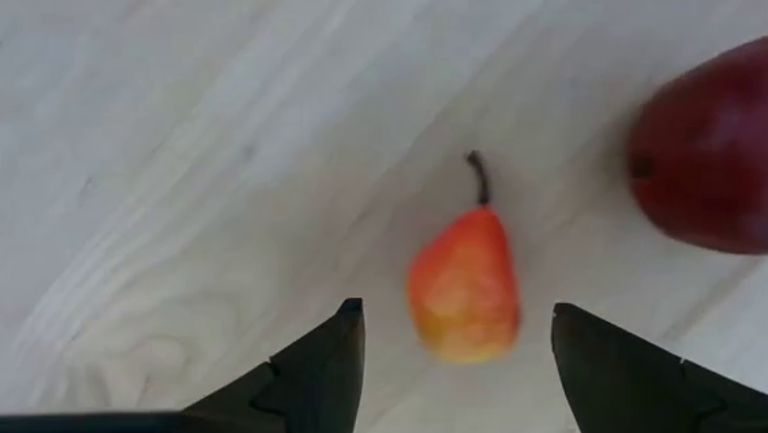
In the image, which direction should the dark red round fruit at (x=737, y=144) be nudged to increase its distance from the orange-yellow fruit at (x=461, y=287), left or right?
right
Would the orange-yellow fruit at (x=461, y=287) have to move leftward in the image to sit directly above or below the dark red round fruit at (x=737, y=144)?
no
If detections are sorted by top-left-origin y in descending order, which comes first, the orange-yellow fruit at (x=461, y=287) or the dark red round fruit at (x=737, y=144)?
the orange-yellow fruit
